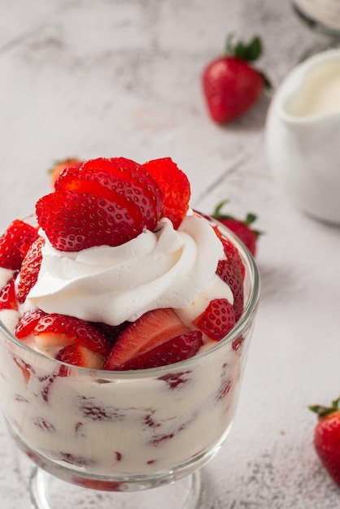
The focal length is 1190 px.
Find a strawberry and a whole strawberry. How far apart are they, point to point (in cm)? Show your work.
Strawberry: at (99, 205), depth ≈ 36.5 cm
Whole strawberry: at (233, 80), depth ≈ 64.4 cm
Gap across the image ≈ 9.7 cm
Depth gap = 64.4 - 36.5 = 27.9 cm
Distance = √(gap across the image² + depth gap²) = √(9.7² + 27.9²) = 29.5 cm
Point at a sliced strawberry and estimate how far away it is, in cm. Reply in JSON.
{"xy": [87, 220], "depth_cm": 36.8}
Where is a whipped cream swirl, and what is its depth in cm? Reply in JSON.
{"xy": [130, 273], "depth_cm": 36.8}
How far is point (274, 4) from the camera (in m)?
0.751
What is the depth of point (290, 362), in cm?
50.4
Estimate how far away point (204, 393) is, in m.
0.366
